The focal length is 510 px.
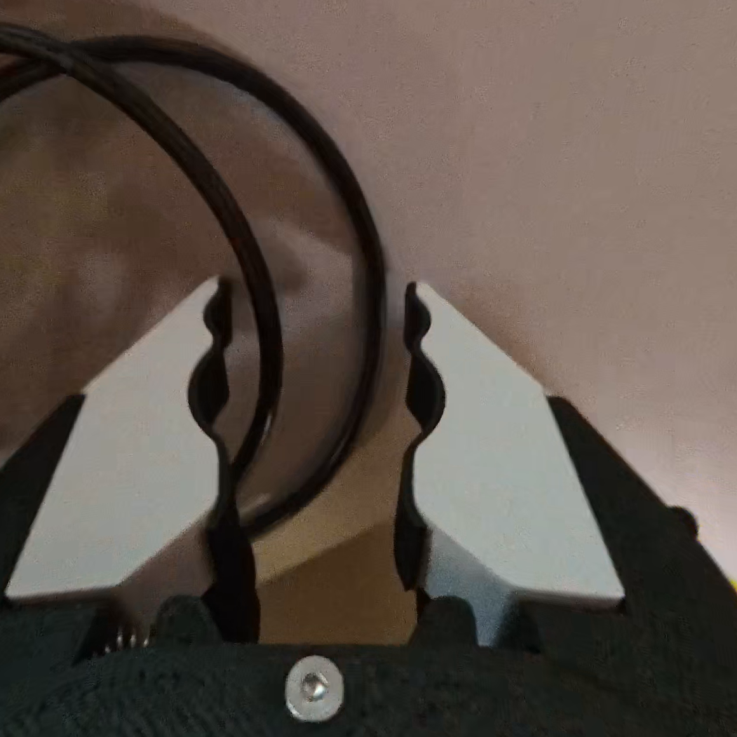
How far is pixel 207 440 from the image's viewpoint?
8.2 centimetres

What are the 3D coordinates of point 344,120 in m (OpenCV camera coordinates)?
(-0.008, -0.073, 0.143)

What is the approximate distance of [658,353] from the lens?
194mm

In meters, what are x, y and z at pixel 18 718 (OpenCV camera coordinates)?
(-0.034, 0.033, 0.048)

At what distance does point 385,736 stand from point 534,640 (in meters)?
0.022

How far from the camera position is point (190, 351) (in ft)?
0.333

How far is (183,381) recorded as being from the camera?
3.69 inches

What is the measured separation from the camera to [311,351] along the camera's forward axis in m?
0.166

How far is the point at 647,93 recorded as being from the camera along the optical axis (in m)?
0.160

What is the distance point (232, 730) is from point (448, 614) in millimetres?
26

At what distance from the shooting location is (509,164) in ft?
0.520

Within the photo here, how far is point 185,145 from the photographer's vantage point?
4.69 inches

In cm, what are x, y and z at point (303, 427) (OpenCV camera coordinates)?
(-2.4, 1.9, 17.4)

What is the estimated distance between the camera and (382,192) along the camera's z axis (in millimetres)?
153
